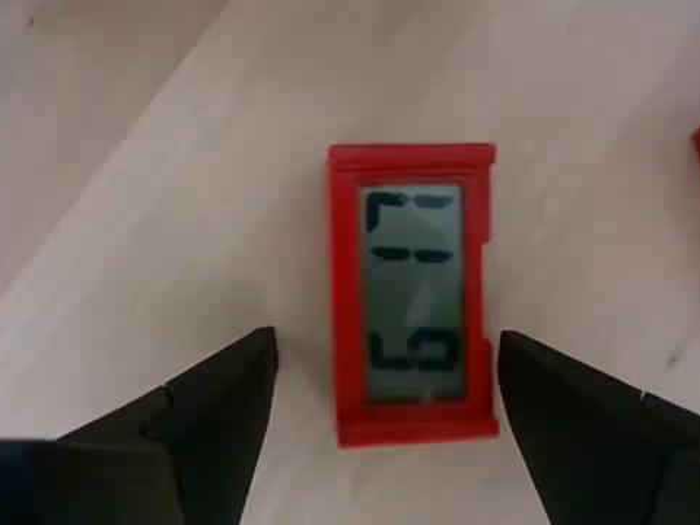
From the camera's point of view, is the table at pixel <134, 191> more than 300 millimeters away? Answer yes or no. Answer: no
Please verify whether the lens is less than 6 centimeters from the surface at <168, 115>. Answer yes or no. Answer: no
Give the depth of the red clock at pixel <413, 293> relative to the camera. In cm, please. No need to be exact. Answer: The camera sees the red clock at pixel <413, 293> at a depth of 10 centimeters.
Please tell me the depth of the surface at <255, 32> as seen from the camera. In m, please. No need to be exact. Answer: Looking through the camera, the surface at <255, 32> is about 0.11 meters away.
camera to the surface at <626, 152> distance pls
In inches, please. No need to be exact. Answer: The camera sees the surface at <626, 152> at a depth of 5 inches.
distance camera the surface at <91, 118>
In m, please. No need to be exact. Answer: In camera coordinates, the surface at <91, 118> has a depth of 0.11 meters.
